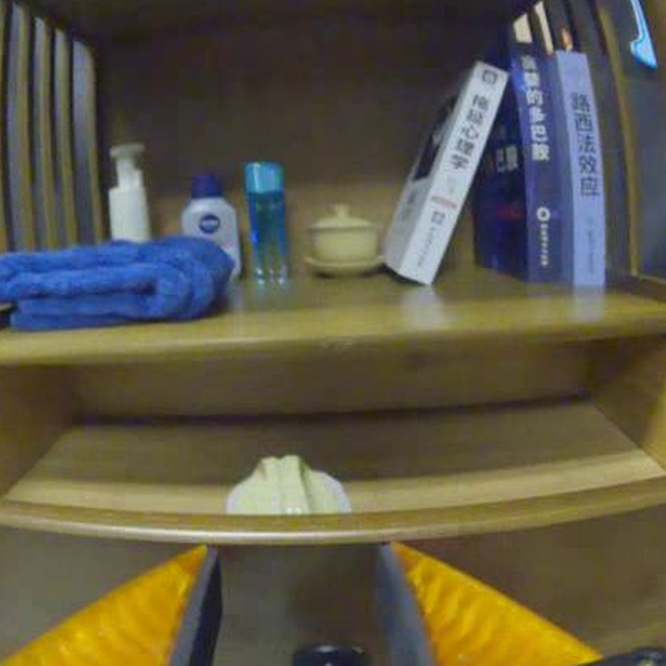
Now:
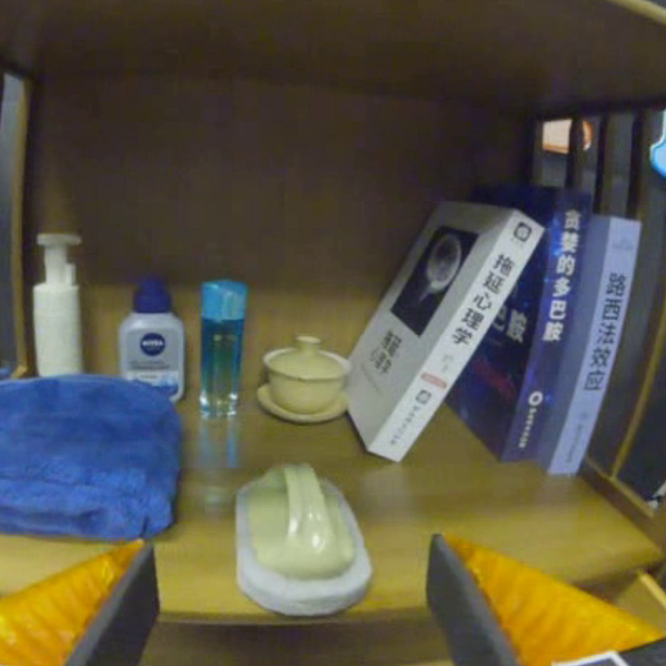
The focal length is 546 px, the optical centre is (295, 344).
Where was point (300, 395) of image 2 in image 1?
[336, 246]
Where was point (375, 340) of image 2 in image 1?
[403, 204]
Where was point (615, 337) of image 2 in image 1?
[595, 146]
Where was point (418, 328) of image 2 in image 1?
[427, 174]
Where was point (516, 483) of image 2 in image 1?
[543, 289]
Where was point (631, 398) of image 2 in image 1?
[624, 194]
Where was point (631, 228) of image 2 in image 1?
[579, 59]
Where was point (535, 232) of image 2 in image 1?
[500, 76]
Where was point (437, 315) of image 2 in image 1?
[438, 156]
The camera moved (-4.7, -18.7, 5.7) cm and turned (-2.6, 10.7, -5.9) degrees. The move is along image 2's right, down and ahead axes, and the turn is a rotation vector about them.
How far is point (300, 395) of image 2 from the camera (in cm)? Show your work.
Match in image 1: (336, 246)
Lens distortion: too large to triangulate
Depth by eye ~ 47.9 cm
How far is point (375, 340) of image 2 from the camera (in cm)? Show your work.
Match in image 1: (403, 204)
Lens distortion: too large to triangulate
Depth by eye ~ 52.7 cm
